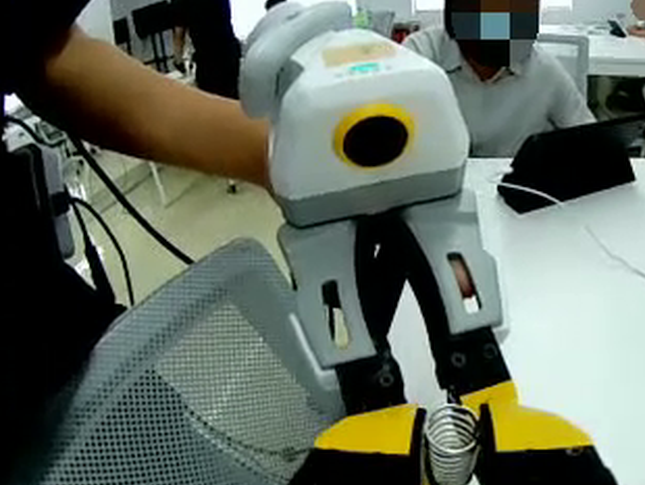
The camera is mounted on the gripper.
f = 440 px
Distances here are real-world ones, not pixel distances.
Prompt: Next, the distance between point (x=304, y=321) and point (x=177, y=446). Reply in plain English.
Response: About 6.7 inches apart.

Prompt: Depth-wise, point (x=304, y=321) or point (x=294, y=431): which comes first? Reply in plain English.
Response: The nearer one is point (x=304, y=321).

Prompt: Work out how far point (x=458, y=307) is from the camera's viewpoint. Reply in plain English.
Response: I'd estimate 6.2 inches.

